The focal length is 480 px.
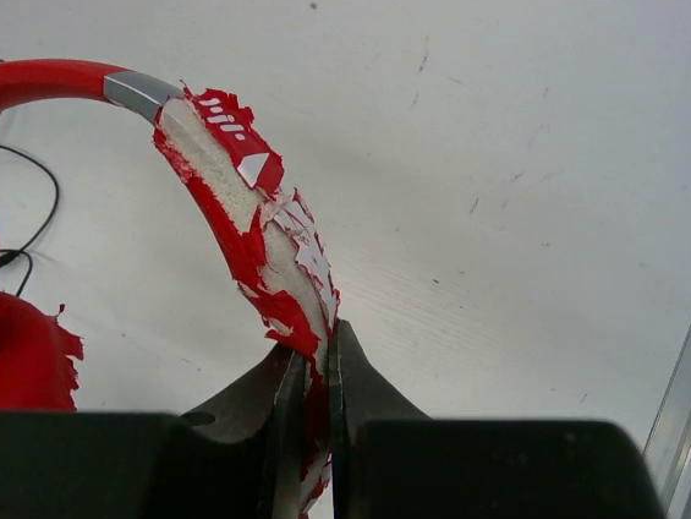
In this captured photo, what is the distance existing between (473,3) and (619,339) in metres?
0.309

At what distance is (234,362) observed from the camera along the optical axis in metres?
0.380

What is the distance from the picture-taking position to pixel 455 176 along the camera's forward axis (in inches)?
15.68

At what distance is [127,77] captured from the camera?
0.356 feet

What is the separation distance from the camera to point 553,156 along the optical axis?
39.7 cm

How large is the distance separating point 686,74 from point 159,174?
453mm

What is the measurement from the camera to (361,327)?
0.380m

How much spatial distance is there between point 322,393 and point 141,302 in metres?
0.323

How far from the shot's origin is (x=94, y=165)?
41.7cm

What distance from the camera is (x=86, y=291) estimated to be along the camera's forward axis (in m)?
0.397

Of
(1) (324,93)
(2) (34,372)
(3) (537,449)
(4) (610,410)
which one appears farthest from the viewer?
(1) (324,93)

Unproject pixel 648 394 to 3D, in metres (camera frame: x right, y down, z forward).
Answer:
(0.231, 0.103, 0.359)

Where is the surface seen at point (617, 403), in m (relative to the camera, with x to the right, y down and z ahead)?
(0.207, 0.110, 0.359)

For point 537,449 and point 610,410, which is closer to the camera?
point 537,449

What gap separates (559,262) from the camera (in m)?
0.381

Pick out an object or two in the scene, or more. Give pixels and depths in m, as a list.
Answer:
- ear cup (0,345): 0.153 m

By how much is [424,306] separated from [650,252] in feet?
0.603

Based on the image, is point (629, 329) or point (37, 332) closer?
point (37, 332)
